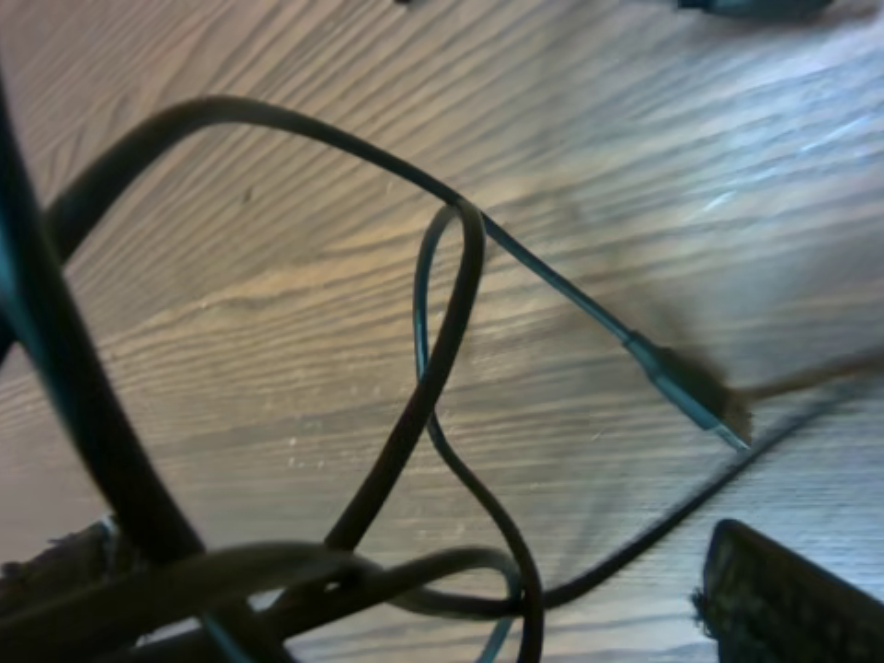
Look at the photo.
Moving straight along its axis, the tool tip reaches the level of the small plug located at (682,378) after 0.099m.
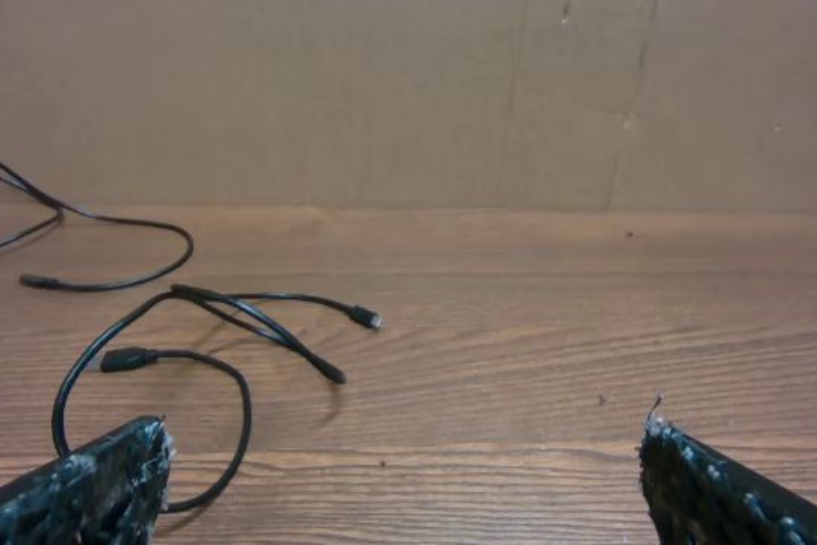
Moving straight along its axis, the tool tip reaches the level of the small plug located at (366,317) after 0.279m.
